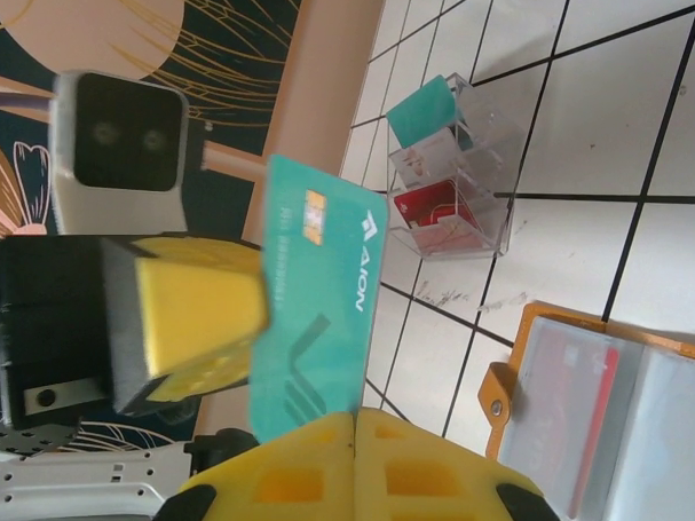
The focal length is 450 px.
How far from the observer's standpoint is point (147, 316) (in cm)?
12.2

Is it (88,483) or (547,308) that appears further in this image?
(88,483)

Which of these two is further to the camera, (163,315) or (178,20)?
(178,20)

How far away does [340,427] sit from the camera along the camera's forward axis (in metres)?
0.081

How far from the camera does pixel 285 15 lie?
0.717m

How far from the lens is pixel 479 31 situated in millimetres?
418

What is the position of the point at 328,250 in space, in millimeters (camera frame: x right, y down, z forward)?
(-4, -2, 104)

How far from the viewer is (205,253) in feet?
0.468

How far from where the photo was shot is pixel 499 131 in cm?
34.9

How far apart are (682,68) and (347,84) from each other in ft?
1.894

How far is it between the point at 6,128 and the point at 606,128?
68.7cm

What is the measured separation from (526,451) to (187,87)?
668mm

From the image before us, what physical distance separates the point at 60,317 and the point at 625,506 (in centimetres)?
24.5

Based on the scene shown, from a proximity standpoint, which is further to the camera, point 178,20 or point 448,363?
point 178,20

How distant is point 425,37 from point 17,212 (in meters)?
0.575

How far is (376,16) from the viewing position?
0.700m

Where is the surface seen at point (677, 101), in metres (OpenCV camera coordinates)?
(0.167, -0.081, 0.229)

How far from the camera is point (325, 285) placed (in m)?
0.105

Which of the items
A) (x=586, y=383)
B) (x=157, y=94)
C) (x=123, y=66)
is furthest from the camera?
(x=123, y=66)

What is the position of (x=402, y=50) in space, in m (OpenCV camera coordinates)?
(0.070, -0.265, 0.575)

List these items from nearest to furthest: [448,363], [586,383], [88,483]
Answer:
1. [586,383]
2. [448,363]
3. [88,483]

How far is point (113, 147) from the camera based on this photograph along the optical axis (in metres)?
0.171
